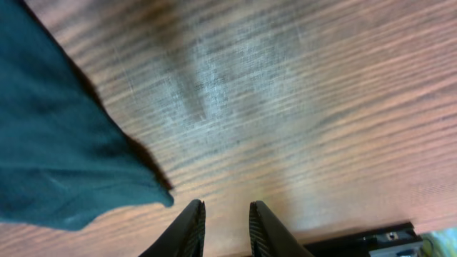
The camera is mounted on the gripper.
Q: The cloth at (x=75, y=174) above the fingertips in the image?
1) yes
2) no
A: 1
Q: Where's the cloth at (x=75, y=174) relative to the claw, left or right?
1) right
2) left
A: 2
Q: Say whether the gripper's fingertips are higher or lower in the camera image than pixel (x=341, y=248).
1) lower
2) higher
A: 2
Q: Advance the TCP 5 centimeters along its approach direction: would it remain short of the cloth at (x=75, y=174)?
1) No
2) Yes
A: 1
